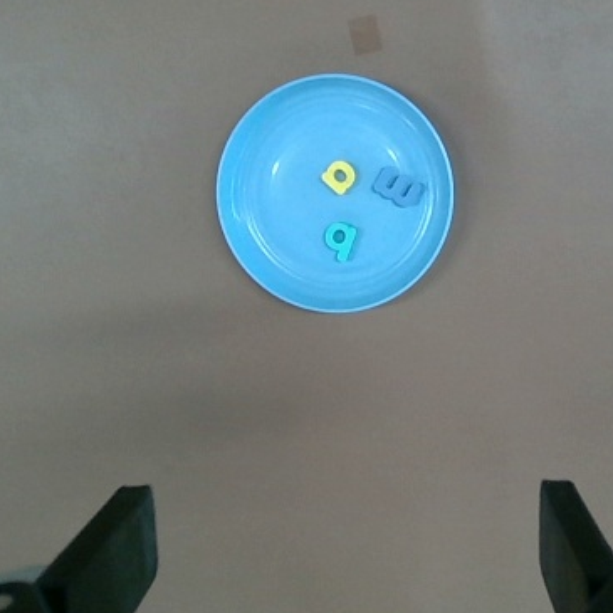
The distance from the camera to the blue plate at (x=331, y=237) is 559 mm.
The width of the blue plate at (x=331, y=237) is 196 mm.
